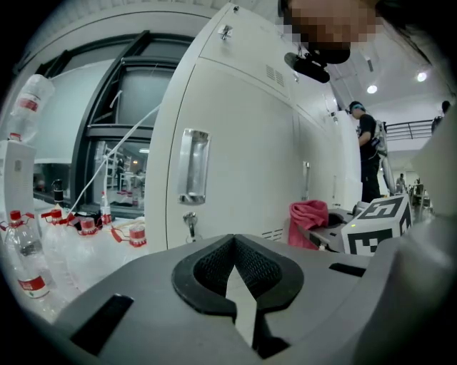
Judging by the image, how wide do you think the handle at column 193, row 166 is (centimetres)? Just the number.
4.0
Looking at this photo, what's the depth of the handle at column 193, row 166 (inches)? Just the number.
5.9
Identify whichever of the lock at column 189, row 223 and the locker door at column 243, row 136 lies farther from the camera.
locker door
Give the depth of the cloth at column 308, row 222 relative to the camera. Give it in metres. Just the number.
0.162
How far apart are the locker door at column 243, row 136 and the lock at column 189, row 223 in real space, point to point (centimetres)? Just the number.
16.8
